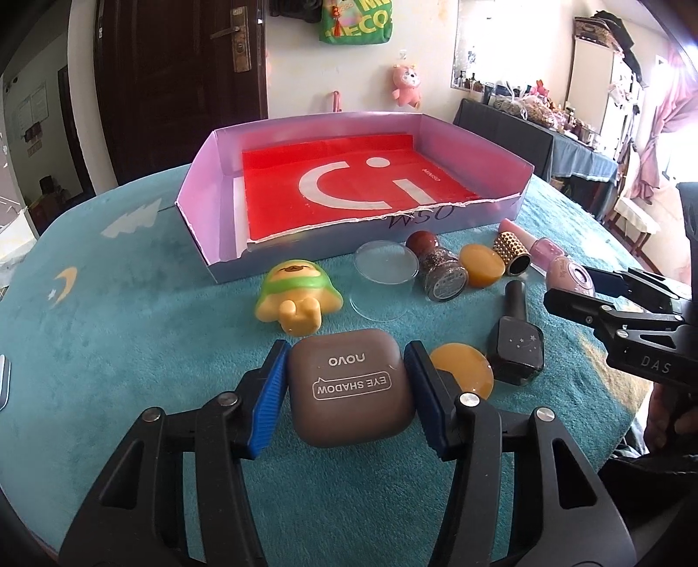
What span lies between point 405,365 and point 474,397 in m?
0.04

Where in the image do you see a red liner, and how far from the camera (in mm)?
[349,183], 288 mm

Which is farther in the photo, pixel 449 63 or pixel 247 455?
pixel 449 63

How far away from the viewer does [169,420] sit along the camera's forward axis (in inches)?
2.55

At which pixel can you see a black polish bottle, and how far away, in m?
(517, 345), 0.121 m

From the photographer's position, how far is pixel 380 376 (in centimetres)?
9.7

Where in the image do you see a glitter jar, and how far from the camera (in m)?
(441, 273), 0.155 m

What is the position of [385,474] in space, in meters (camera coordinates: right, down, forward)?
(0.017, 0.087, 0.095)

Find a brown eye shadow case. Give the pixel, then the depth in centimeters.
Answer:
[351, 393], 9.3 centimeters

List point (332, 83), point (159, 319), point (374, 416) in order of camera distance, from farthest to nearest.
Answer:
point (332, 83) → point (159, 319) → point (374, 416)

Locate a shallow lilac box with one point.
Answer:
[210,175]

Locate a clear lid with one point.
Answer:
(384, 279)

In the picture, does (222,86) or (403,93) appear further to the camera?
(403,93)

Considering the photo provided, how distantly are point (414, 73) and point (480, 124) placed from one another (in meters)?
0.45

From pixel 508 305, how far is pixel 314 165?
0.28 metres

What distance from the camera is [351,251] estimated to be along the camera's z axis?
0.647ft

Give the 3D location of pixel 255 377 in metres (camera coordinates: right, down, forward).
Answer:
(-0.032, 0.035, 0.088)

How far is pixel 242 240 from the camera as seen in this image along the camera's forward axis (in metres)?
0.21

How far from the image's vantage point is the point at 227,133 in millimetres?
277

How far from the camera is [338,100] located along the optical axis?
1042 millimetres

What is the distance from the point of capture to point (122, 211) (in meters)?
0.26

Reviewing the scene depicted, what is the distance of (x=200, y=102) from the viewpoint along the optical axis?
27.78 inches

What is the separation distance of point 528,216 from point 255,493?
355 mm
